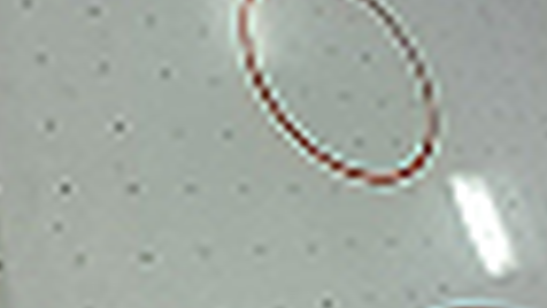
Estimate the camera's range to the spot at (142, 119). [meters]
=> 0.275 m.
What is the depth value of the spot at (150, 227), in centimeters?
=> 25.4 cm.
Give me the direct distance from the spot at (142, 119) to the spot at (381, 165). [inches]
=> 5.0 in.
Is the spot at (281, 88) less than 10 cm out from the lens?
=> No.
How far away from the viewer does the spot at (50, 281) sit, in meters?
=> 0.224 m.
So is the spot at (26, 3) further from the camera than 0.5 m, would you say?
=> No.
